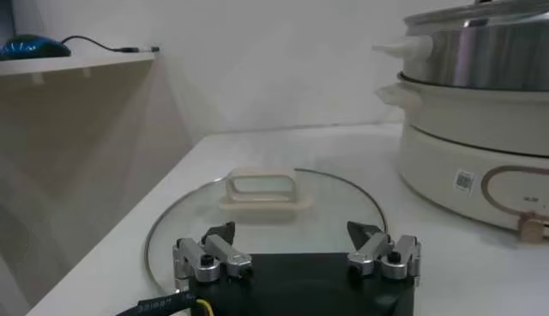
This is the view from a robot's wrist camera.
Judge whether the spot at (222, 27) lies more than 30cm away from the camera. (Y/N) Y
